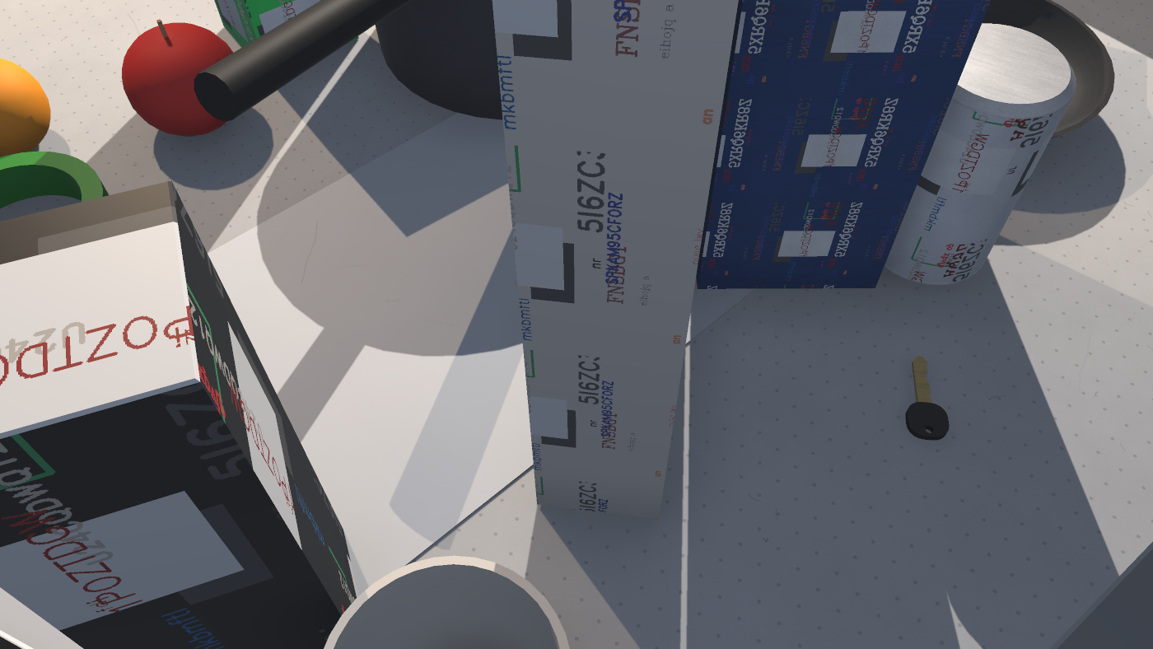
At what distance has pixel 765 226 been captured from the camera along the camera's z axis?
0.449 metres

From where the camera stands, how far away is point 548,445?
36.8cm

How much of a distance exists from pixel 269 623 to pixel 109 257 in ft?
0.460

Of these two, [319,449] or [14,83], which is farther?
[14,83]

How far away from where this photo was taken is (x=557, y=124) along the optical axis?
235mm

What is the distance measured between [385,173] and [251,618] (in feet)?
1.022

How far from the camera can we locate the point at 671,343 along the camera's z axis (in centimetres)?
30.2

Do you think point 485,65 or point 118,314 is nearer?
point 118,314

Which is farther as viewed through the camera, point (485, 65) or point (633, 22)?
point (485, 65)

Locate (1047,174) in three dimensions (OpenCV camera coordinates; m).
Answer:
(0.279, -0.089, 0.542)

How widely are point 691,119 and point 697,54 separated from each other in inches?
0.75

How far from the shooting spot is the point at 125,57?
1.741 ft

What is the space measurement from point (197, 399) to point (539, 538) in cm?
22.8

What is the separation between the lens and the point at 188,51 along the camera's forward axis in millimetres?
523

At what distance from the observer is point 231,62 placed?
37.9 cm

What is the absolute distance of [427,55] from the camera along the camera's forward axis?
1.804 ft

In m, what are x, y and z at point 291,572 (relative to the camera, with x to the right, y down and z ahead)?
(-0.087, 0.076, 0.279)
